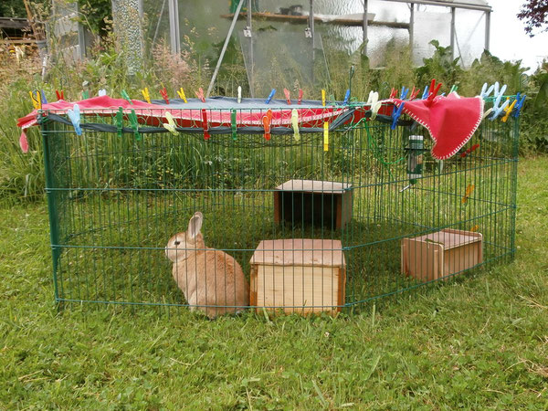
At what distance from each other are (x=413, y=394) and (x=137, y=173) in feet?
12.2

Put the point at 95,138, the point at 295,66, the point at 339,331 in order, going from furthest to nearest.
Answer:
the point at 295,66 > the point at 95,138 > the point at 339,331

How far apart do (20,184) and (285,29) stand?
4680 mm

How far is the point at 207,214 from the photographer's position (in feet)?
15.6

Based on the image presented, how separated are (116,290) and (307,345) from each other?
136 centimetres

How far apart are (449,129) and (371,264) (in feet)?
3.88

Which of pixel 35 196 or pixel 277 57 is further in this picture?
pixel 277 57

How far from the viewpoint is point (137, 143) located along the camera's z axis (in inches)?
203

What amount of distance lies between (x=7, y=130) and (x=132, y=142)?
1724 millimetres

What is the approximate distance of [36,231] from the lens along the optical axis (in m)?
4.50

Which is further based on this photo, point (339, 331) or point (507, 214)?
point (507, 214)

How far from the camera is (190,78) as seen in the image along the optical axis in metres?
6.52

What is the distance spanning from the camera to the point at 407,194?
5164 mm

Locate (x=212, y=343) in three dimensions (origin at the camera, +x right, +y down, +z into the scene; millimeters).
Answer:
(-296, 664, 2627)

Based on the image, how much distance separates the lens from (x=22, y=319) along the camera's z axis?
2918mm

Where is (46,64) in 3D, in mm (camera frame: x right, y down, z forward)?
(-2380, -1474, 5719)

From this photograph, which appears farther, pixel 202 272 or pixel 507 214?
pixel 507 214

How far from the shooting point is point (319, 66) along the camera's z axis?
340 inches

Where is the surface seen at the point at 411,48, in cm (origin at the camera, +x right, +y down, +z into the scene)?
(219, -250, 873)

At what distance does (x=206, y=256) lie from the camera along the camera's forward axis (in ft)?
10.2

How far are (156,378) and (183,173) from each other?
324cm

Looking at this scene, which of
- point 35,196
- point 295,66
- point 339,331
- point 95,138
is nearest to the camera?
point 339,331

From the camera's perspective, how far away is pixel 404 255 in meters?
3.54
